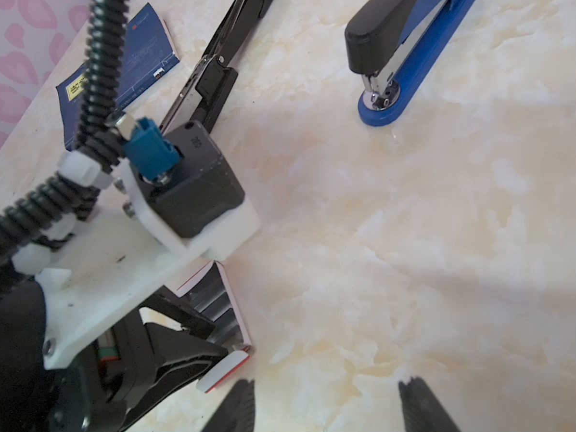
(1) How far forward, along the gripper's axis, is the stapler at (401, 29) from the tips of the jaws (centimetres)?
Solution: 17.2 centimeters
(2) Compute the lateral displacement of the stapler at (401, 29) from the center of the fingertips. Use centimetres.
Solution: right by 5.1 centimeters
(3) Am I supposed to move up or down in my camera frame to point at the stapler at (401, 29)?
Solution: up
